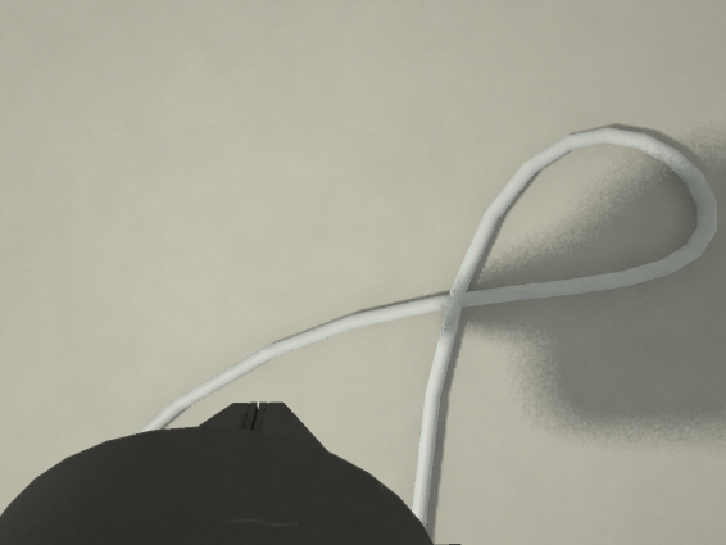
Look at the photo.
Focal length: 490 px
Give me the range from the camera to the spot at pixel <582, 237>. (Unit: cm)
18.1 cm

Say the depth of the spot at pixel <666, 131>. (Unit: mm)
178 mm

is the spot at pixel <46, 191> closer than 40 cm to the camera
yep

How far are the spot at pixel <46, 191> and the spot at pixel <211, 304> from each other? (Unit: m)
0.103 m

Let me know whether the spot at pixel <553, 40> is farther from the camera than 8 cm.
yep

